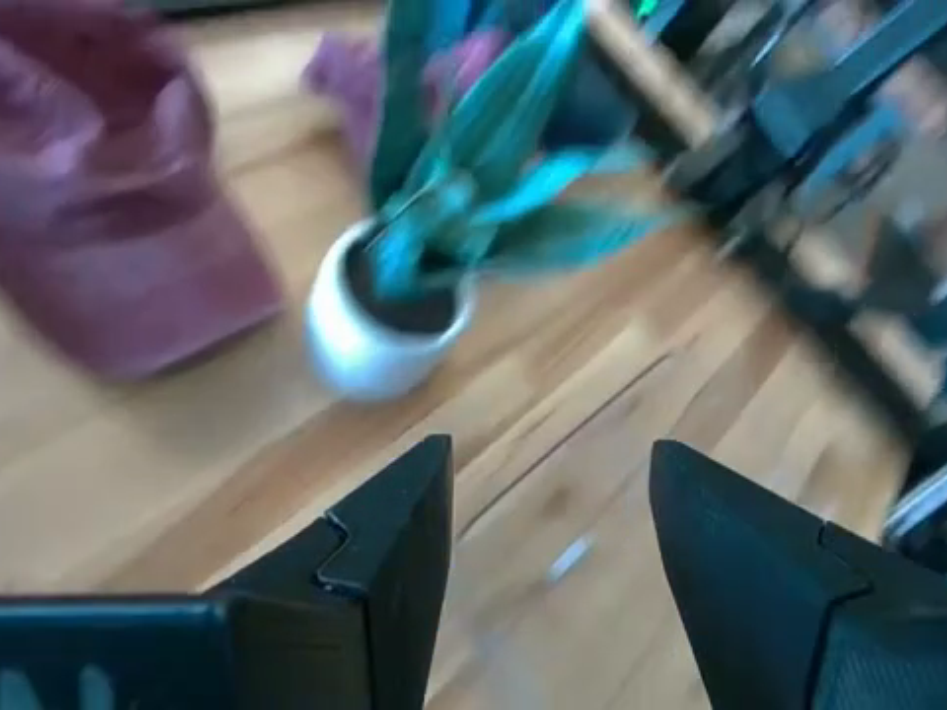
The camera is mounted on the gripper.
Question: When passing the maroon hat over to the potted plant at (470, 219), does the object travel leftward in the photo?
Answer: no

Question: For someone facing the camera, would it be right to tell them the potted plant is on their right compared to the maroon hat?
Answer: no

